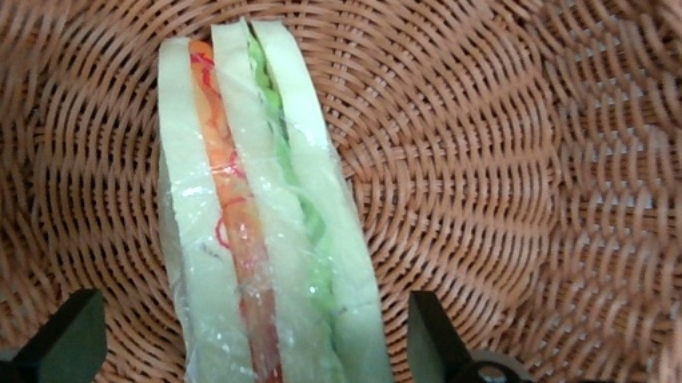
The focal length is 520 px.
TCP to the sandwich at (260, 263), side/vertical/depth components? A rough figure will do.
Should be 0 inches right, 1 inch up and 1 inch back.

